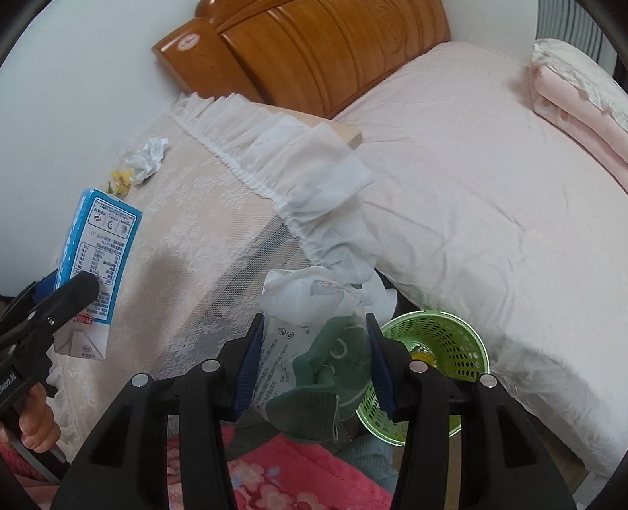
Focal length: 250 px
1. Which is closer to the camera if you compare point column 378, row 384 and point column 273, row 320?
point column 378, row 384
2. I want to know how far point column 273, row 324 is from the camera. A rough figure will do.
10 cm
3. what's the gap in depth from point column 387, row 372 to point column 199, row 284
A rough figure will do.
14 cm
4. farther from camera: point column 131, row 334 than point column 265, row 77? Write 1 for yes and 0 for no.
0
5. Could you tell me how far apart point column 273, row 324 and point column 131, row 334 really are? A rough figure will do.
24 cm
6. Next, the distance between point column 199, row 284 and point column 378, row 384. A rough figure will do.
19 cm
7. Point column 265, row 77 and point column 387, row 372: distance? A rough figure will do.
65 cm
